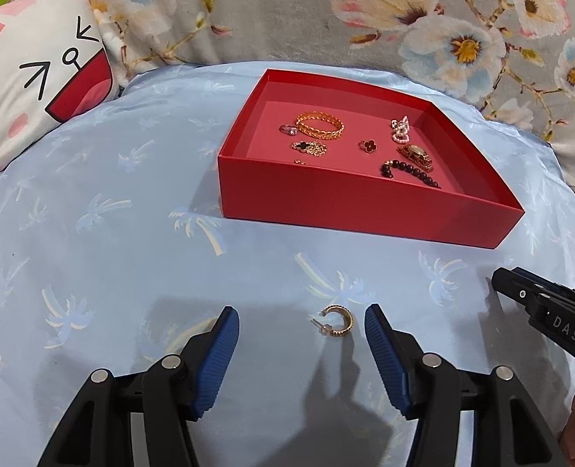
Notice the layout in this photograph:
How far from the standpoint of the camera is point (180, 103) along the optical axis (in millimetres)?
306

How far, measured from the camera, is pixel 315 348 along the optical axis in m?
0.122

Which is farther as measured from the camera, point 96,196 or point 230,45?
point 230,45

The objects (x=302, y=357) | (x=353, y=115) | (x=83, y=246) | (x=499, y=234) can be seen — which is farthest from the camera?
(x=353, y=115)

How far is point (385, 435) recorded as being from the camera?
9.1cm

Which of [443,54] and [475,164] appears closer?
[475,164]

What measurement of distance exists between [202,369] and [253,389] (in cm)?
4.7

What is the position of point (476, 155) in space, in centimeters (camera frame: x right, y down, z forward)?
(19.9, -8.5, 21.7)

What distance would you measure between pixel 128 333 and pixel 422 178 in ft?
0.911

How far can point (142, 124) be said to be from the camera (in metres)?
0.272

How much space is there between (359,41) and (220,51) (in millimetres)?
253

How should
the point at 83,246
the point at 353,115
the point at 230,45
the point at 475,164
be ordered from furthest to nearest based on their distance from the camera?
1. the point at 230,45
2. the point at 353,115
3. the point at 475,164
4. the point at 83,246

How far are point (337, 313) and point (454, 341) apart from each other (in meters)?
0.078

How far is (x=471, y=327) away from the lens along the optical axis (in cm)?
13.4

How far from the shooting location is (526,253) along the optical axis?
0.188m

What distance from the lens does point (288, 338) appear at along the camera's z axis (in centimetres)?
12.5

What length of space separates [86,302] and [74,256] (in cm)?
4.3

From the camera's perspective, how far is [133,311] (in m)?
0.122

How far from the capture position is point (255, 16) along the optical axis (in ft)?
1.106

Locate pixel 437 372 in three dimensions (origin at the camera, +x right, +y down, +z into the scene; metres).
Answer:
(0.045, 0.042, 0.062)

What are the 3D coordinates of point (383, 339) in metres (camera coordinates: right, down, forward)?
(0.035, 0.039, 0.086)

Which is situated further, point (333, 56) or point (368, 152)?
point (333, 56)

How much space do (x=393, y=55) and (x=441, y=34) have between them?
0.108 meters
